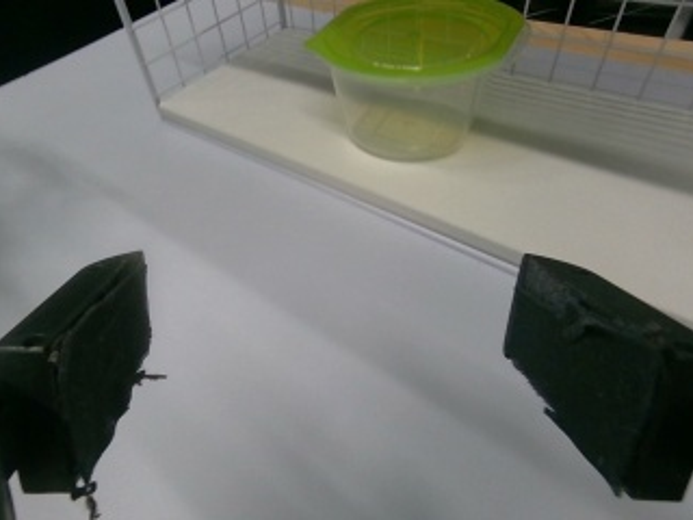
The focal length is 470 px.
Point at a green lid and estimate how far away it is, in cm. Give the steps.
Location: (438, 40)
Endpoints: (310, 41), (516, 41)
Span in the image = 516 - 310 = 206 px
Real span ≈ 10.4 cm
Distance from the camera = focal length × real span / span in the image = 470 × 10.4 / 206 = 23.7 cm
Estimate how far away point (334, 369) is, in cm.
20.6
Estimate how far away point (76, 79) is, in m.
0.464
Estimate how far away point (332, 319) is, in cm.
22.4
